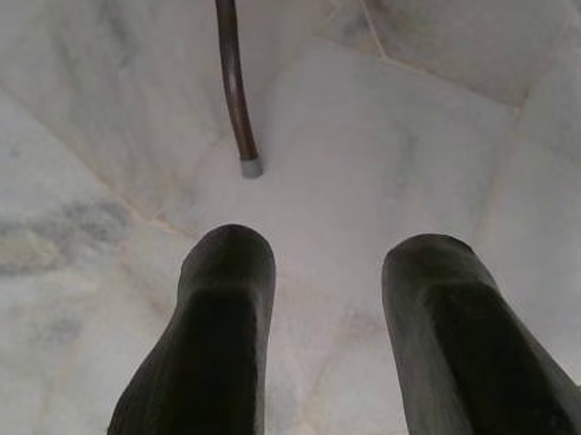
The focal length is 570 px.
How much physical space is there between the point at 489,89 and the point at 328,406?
40.7 cm

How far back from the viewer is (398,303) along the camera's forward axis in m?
0.089

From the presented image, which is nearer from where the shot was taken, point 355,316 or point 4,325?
point 355,316

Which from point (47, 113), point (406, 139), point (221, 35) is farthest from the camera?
point (47, 113)

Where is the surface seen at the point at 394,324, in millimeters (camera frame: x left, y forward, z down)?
(-17, 93, 18)

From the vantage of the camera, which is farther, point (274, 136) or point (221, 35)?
point (274, 136)

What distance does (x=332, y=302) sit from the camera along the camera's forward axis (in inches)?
25.78

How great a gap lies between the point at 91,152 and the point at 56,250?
0.132 m

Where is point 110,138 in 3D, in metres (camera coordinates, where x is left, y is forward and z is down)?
(0.228, 0.722, -0.100)

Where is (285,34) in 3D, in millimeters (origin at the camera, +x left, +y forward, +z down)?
(6, 706, -225)

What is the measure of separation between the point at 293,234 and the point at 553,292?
0.294 m

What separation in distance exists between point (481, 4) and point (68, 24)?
20.32 inches

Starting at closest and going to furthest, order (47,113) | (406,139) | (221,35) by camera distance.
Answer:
(221,35) → (406,139) → (47,113)

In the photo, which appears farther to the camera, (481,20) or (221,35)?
(481,20)

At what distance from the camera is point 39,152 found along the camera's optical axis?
732 mm

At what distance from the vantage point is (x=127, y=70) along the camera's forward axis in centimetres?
73.2

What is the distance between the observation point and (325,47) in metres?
0.696

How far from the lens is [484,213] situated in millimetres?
636

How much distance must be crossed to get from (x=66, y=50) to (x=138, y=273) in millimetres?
309

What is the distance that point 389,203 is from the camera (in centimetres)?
65.6

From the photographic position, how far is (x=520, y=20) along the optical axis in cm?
65.5

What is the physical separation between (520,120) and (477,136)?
50 mm

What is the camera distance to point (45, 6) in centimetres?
74.9
